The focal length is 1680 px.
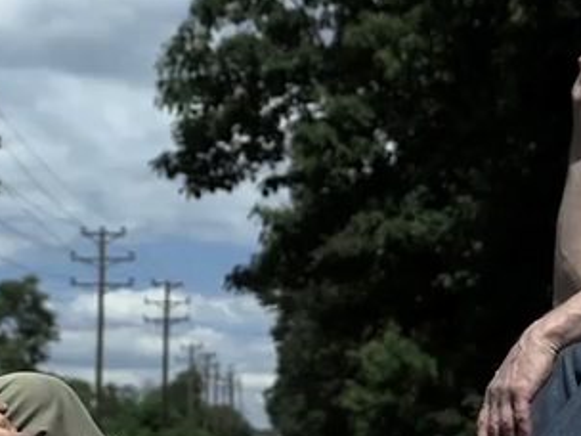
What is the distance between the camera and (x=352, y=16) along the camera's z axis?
30.3 metres

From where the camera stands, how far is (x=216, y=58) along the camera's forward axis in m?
32.7

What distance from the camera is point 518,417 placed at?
9.23 ft

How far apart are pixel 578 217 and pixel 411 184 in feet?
80.5

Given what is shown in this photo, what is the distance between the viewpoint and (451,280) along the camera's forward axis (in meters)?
25.1

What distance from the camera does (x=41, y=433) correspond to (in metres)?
3.19

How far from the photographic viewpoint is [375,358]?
2701 centimetres

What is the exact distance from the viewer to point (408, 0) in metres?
27.3

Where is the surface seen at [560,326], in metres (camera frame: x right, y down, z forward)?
(0.45, 0.18, 2.83)

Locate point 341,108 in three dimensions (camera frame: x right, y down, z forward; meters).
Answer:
(0.87, -1.91, 29.12)

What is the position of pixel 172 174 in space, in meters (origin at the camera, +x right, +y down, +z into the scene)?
(-2.32, -0.85, 33.09)

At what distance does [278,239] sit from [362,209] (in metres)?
2.28

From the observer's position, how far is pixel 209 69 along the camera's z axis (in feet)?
107

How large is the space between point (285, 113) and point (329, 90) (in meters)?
2.02

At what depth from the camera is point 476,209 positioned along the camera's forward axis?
24470 millimetres
